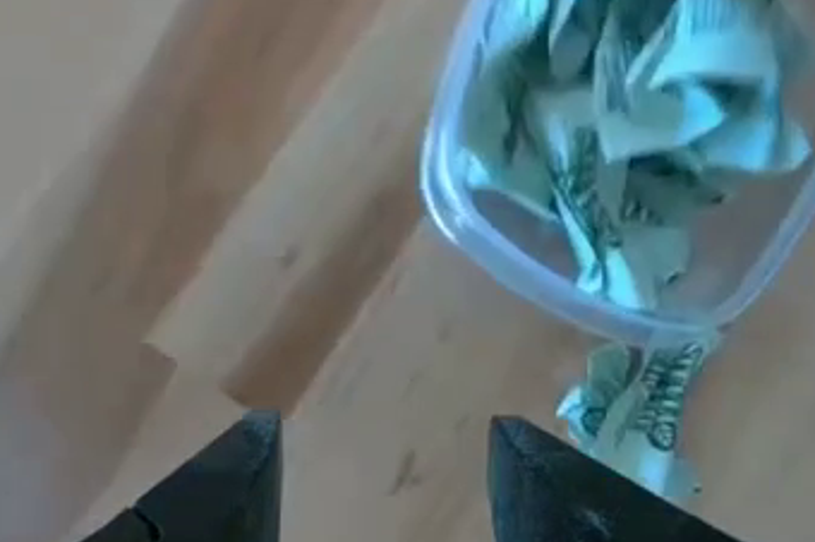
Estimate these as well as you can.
Project the fingertip-to-bin at (454, 195) vector onto the approach axis: how long is it?
=> About 10.7 centimeters
How far across, left or right, is the bin at (454, 195) from the jaws?
=> 2.4 centimeters right
